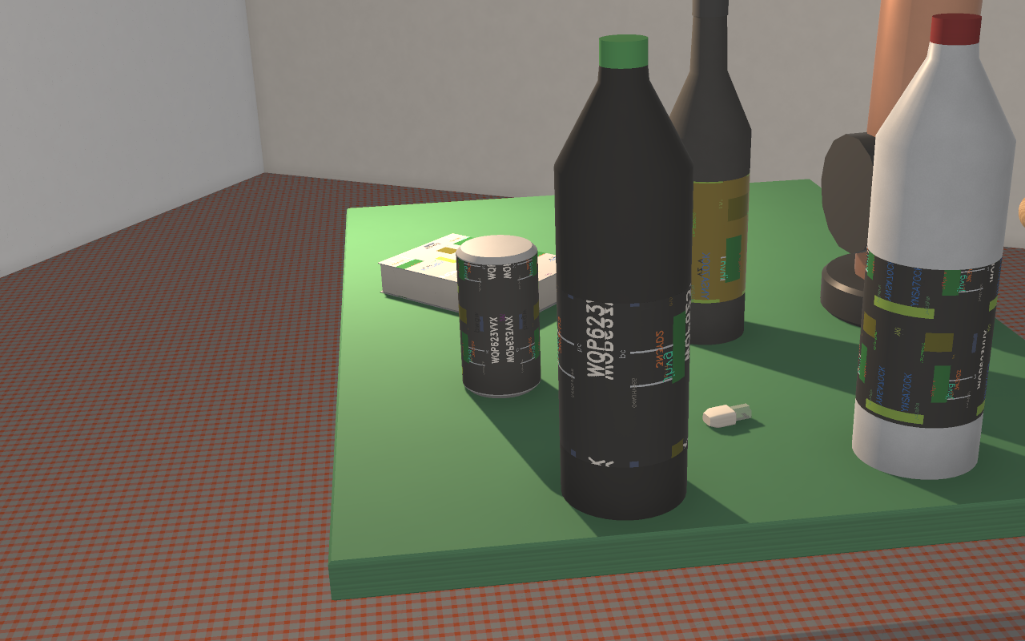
between the bottle at (x=624, y=295) and the plug at (x=726, y=415) which is further from camera
Tell me briefly. -> Farther: the plug
Which is farther from the spot the photo was taken from, the can at (x=499, y=315) or pixel (x=659, y=461)? Tell me briefly. -> Farther: the can at (x=499, y=315)
Could you estimate how far pixel (x=678, y=609) is from the camera? Round it. Tell me briefly. -> Somewhere near 89 inches.
How far back from the lens is pixel (x=783, y=78)? Round it. Tell me briefly. -> Roughly 167 inches from the viewpoint.
Where along the depth axis is pixel (x=1008, y=530), counting from the camera? Round it. Tell me briefly. -> Roughly 32 inches from the viewpoint.
Tell me the distance from the viewpoint to pixel (x=76, y=126). Round it. Answer in a sentence. -> It's roughly 173 inches from the lens.
the depth at pixel (x=517, y=291)? Round it. Tell me briefly. -> Looks like 38 inches.
